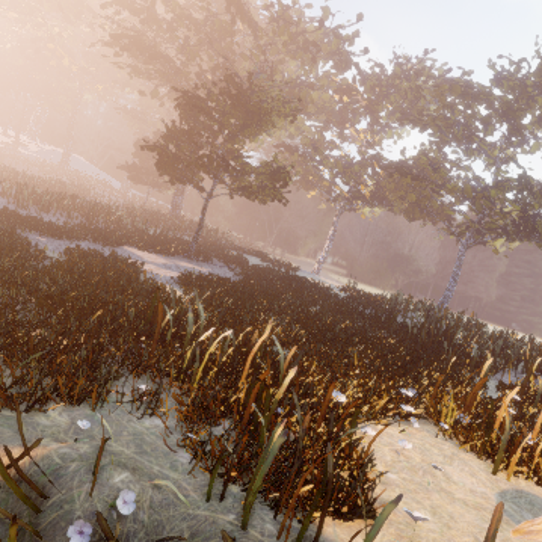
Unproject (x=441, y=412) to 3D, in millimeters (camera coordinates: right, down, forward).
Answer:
(3395, 2809, 10152)

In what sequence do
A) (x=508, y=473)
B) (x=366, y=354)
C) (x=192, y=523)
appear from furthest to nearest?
1. (x=366, y=354)
2. (x=508, y=473)
3. (x=192, y=523)

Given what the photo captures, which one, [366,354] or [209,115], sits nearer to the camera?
[366,354]

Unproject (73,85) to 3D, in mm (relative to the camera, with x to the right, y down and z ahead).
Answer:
(-29494, -27753, 68511)

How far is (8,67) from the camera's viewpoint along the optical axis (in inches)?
2475

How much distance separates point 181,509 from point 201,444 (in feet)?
2.83

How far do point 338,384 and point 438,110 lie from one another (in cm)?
3076

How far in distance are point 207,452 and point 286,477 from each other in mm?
1057

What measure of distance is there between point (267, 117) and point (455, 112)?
18.4m

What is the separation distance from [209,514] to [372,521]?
1.91 meters

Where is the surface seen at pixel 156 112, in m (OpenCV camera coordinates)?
(-14.36, -19.84, 58.08)

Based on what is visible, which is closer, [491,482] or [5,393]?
[5,393]

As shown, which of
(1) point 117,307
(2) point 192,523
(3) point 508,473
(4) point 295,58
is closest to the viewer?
(2) point 192,523

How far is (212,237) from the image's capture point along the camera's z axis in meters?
35.0

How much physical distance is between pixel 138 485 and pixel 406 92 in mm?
40643

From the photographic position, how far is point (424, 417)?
9364 mm

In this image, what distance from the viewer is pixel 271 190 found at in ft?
70.4

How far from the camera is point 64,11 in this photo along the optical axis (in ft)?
139

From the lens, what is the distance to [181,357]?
332 inches

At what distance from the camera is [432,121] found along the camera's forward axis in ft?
108

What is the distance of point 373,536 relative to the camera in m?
4.00

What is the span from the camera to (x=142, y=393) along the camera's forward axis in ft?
21.9

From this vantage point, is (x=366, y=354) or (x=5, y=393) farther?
(x=366, y=354)
